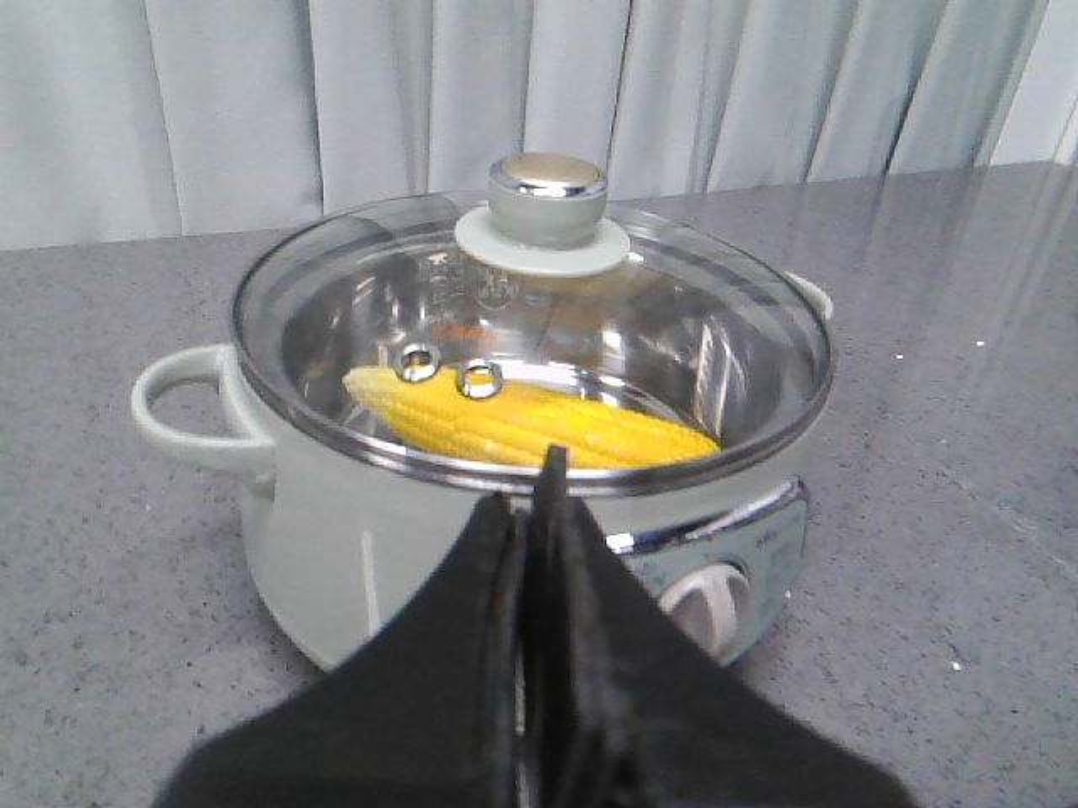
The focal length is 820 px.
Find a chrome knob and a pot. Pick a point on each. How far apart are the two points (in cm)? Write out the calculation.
Chrome knob: pixel (548, 189), depth ≈ 29.6 cm
Pot: pixel (339, 539), depth ≈ 27.4 cm
Offset across the image ≈ 13.9 cm
Depth offset = 29.6 − 27.4 = 2.2 cm
Total distance = √(offset across the image² + depth offset²) = √(13.9² + 2.2²) = 14.1 cm
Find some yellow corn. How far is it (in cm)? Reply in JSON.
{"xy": [524, 426], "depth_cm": 34.2}
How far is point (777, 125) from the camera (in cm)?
89.0
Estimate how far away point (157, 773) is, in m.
0.302
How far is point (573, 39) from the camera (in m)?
0.749
